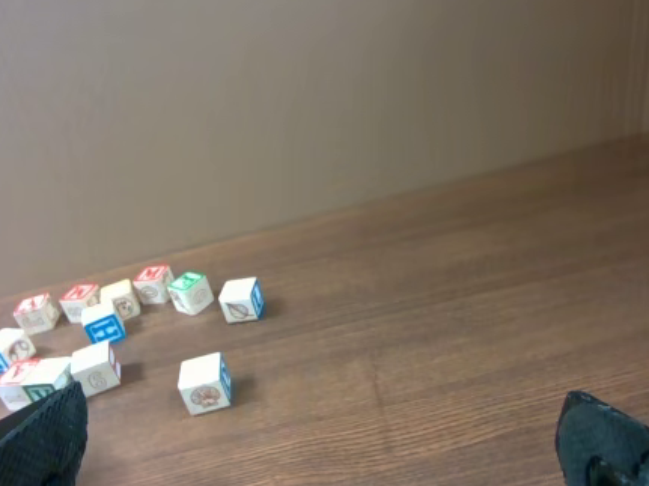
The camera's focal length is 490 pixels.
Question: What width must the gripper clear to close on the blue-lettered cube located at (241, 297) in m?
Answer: 0.038 m

